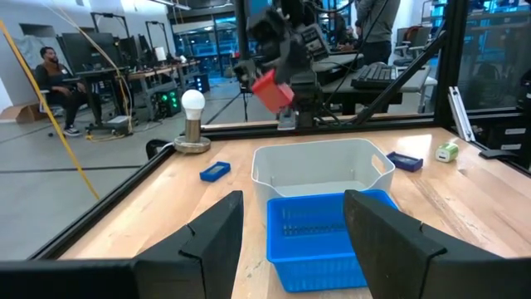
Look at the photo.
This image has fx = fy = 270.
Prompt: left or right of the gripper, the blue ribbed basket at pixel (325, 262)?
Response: Right.

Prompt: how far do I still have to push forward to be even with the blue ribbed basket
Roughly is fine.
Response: 10 cm.

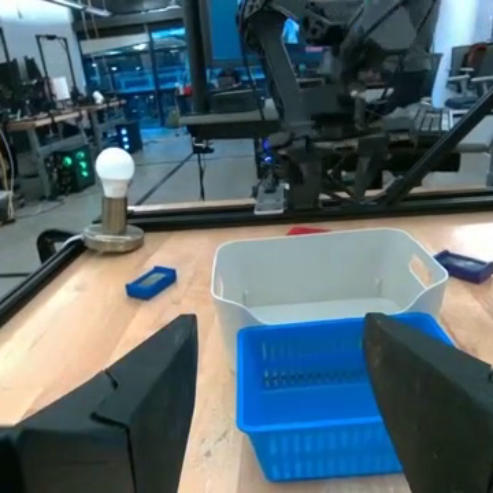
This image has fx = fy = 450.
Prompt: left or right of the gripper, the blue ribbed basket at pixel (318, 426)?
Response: Right.

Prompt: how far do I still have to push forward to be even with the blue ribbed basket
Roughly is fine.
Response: 10 cm.

